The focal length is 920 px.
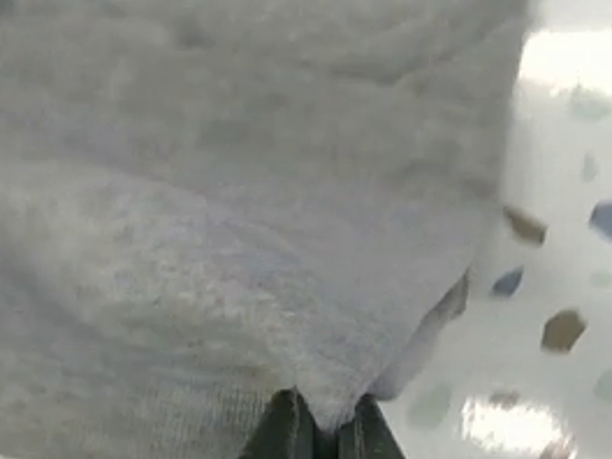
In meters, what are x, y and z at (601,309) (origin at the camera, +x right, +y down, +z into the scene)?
(0.098, 0.027, 0.298)

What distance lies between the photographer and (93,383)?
0.165 m

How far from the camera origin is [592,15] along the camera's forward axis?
297 mm

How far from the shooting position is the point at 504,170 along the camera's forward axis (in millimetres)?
306

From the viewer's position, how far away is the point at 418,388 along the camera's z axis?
31.8 centimetres

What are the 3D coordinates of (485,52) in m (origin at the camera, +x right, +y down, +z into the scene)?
(0.059, -0.058, 0.305)

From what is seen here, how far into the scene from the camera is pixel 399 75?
1.023 feet

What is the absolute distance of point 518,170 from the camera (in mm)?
305

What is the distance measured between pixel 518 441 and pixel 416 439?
3.6cm

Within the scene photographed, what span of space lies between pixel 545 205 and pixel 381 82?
6.9 cm

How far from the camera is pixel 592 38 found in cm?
29.7

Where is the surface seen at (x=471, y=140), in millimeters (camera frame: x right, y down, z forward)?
(55, -29, 305)

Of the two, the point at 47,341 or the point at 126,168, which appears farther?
the point at 126,168

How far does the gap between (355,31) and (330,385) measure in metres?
0.203

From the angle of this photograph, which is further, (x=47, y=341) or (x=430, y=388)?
(x=430, y=388)

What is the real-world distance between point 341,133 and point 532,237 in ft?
0.240

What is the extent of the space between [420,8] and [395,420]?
0.467ft

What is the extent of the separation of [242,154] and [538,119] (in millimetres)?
102

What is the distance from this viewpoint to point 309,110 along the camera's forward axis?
1.045ft

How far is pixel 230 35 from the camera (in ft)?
1.082

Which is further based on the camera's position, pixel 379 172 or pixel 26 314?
pixel 379 172
